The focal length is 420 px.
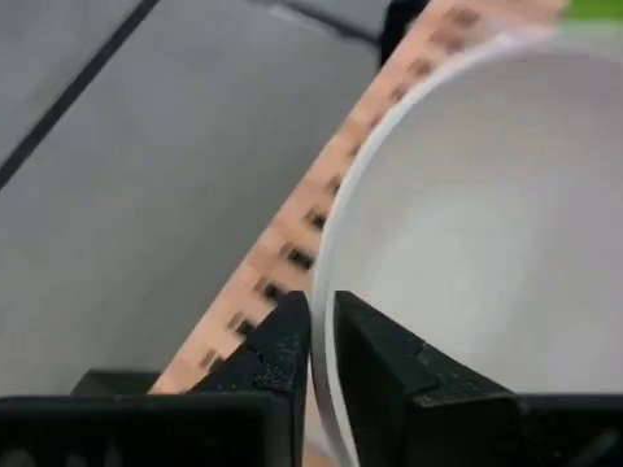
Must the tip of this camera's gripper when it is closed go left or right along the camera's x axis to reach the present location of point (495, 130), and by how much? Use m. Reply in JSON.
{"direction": "right", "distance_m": 0.054}

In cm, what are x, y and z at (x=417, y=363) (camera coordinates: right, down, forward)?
(1.7, 2.1, 6.8)

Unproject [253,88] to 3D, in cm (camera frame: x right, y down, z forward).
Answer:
(-21.5, -53.3, 153.8)

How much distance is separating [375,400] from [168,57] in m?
1.808

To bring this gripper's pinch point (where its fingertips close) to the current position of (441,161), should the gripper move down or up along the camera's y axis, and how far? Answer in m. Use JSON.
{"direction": "up", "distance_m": 0.042}

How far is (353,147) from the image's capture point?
0.950 feet

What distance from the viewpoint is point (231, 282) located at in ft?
0.832

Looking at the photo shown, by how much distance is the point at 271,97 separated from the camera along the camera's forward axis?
1.517 meters

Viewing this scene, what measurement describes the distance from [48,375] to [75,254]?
39.1 centimetres

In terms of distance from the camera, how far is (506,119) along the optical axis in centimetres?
13.1

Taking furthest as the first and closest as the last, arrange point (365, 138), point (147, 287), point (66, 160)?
point (66, 160) > point (147, 287) > point (365, 138)

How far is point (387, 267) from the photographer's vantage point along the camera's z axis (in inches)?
5.23

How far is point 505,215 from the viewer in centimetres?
14.6

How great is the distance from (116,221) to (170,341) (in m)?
0.469

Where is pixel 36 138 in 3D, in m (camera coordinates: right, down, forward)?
(-1.061, -0.370, 1.543)

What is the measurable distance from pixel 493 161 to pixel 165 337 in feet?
4.151

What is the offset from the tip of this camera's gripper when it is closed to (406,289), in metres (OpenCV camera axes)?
(0.028, -0.002, 0.027)

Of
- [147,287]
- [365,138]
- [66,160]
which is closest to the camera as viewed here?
[365,138]

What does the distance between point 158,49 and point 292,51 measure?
544 millimetres

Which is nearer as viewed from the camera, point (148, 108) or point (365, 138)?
point (365, 138)

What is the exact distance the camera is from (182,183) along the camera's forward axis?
1.424 m

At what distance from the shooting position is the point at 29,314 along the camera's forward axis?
1304mm

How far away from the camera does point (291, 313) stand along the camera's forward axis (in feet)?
0.295

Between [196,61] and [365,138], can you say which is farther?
[196,61]

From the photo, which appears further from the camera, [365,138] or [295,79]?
[295,79]

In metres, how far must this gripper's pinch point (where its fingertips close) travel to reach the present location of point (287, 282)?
0.145

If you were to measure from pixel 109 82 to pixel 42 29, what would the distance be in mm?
486
